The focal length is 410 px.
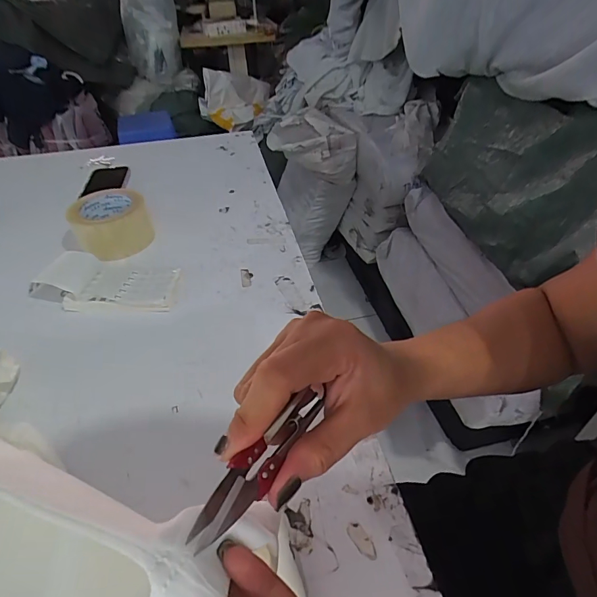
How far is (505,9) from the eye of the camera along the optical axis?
854 millimetres

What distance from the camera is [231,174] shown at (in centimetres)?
83.8

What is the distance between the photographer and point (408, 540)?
0.32m

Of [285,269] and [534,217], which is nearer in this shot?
[285,269]

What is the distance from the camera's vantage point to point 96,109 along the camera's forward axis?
1844 mm

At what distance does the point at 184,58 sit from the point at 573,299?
6.834 ft

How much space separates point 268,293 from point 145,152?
547mm

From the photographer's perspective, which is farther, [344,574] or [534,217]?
[534,217]

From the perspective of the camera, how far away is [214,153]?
0.90 m

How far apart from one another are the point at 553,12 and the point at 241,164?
66.6cm

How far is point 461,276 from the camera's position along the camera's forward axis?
1155 millimetres

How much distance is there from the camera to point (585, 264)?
1.082 feet

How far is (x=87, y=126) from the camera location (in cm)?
183.8

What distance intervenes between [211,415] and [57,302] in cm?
28.6

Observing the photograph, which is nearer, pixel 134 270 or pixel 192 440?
pixel 192 440

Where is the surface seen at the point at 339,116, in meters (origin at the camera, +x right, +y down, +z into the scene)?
(0.165, -0.730, 1.639)

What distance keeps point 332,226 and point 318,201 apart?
0.13 metres

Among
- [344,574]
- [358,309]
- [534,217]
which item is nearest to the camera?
[344,574]

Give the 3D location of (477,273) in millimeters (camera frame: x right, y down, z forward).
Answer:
(497, -70, 1135)

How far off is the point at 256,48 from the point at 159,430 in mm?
2345

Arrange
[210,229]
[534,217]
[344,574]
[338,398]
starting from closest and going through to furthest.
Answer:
[338,398] < [344,574] < [210,229] < [534,217]

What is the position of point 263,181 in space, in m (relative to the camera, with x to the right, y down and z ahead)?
(-0.067, -0.229, 0.796)

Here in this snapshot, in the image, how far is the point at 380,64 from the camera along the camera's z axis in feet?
4.95
